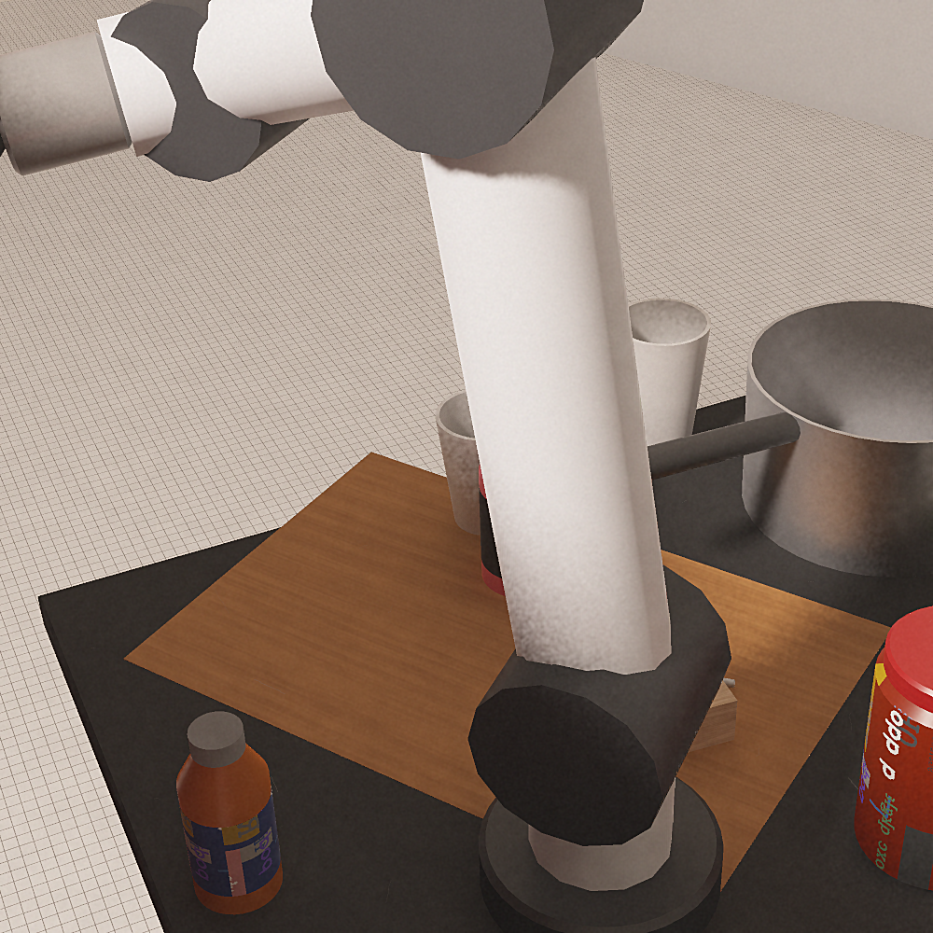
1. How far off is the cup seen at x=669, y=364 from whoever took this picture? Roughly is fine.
125 centimetres
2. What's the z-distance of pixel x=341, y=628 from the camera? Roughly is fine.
115 centimetres
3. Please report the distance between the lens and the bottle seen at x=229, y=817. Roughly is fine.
90 centimetres
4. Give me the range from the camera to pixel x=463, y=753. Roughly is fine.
104 centimetres
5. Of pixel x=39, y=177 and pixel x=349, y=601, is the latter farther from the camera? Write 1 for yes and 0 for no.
0
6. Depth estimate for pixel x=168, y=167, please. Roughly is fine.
97 centimetres
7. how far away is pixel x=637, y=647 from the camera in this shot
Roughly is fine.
82 centimetres
